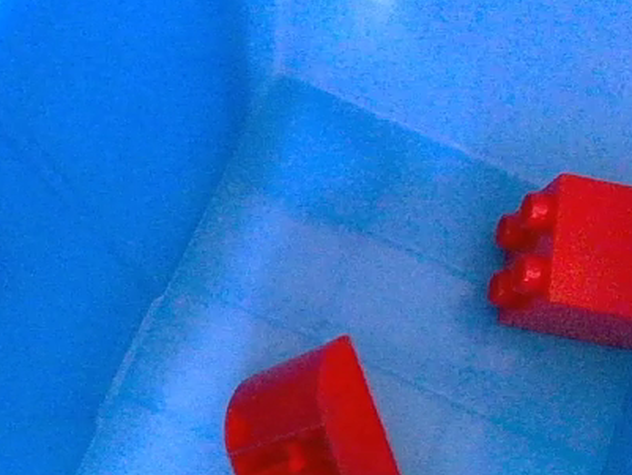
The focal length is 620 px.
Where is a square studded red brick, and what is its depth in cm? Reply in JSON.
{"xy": [615, 258], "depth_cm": 13.9}
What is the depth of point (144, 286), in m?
0.148
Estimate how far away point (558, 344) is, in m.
0.166
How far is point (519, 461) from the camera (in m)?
0.160
